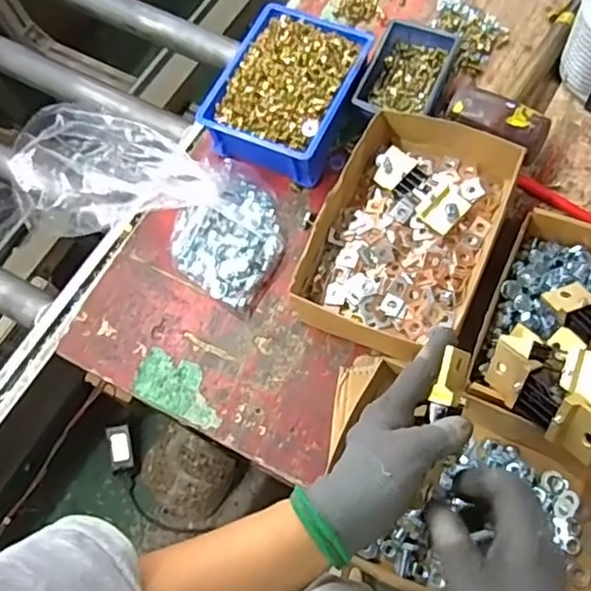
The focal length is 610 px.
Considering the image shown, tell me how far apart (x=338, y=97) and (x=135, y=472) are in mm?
1029

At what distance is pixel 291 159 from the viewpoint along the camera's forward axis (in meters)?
0.71

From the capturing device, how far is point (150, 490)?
1.35 m

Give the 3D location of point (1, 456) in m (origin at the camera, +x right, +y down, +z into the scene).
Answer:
(-0.332, 0.185, 0.732)

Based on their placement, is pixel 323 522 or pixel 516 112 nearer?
pixel 323 522

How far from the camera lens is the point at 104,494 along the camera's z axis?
1.40 meters

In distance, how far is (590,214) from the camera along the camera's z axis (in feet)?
2.21

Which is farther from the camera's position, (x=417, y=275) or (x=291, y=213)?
(x=291, y=213)

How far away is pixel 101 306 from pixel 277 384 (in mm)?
227

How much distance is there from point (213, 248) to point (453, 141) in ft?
1.00

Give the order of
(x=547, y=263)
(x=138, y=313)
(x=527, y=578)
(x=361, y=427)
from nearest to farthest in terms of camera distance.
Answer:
(x=527, y=578), (x=361, y=427), (x=547, y=263), (x=138, y=313)

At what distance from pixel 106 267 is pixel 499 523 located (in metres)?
0.55

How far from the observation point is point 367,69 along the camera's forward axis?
2.427ft

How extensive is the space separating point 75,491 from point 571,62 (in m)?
1.28

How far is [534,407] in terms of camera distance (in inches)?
20.97

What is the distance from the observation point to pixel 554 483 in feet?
1.82

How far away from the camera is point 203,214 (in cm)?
71.6

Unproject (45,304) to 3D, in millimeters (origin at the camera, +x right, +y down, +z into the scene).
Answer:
(-299, 13, 777)

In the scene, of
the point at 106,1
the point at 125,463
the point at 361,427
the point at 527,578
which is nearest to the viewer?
the point at 527,578

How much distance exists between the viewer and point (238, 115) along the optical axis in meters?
0.72

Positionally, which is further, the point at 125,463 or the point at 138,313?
the point at 125,463

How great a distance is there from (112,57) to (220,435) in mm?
1537

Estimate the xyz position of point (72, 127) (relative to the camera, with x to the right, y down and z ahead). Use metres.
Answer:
(-0.254, -0.193, 0.746)
